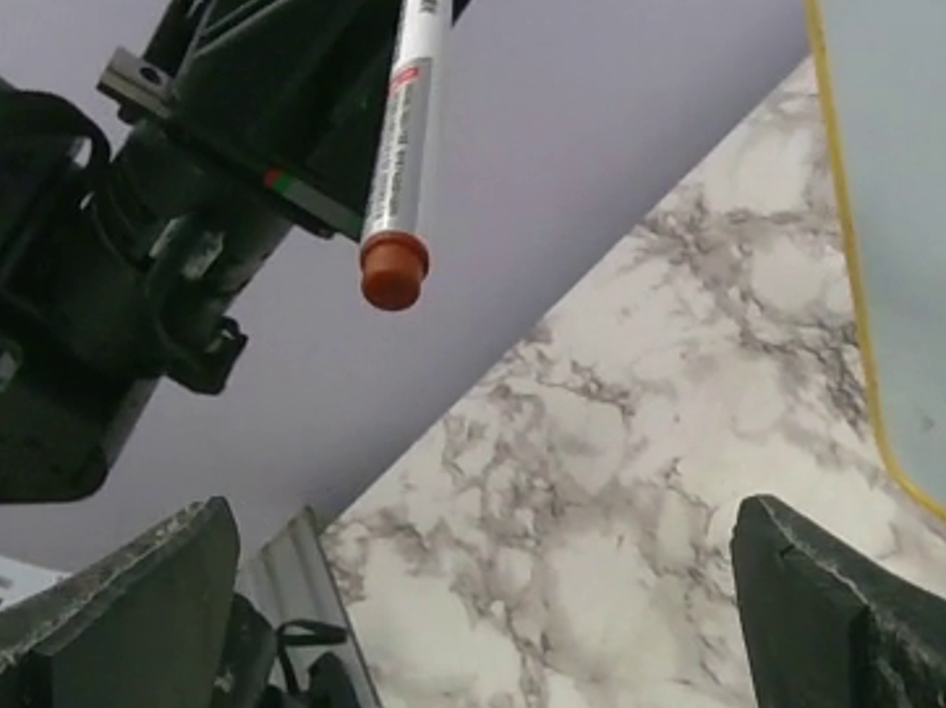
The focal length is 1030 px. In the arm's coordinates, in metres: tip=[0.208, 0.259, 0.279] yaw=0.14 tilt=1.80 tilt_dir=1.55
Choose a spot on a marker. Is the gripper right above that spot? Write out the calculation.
Marker: pixel (393, 236)
Going straight down, the gripper lands: below the image
Offset right in the image ≈ 0.010 m
Offset up in the image ≈ 0.024 m
Image right, in the arm's axes = (cos(yaw), sin(yaw)) = (cos(0.14), sin(0.14)) = (0.990, 0.140)
Image up, in the arm's axes = (-sin(yaw), cos(yaw)) = (-0.140, 0.990)
Move = offset right * image right + offset up * image up = 0.010 * (0.990, 0.140) + 0.024 * (-0.140, 0.990) = (0.007, 0.025) m
Goal = tip + move = (0.208, 0.259) + (0.007, 0.025) = (0.215, 0.284) m
Distance to move = sqrt(0.007^2 + 0.025^2) = 0.026 m
Lined up (within 0.02 m)? 0.026 >= 0.02, so no
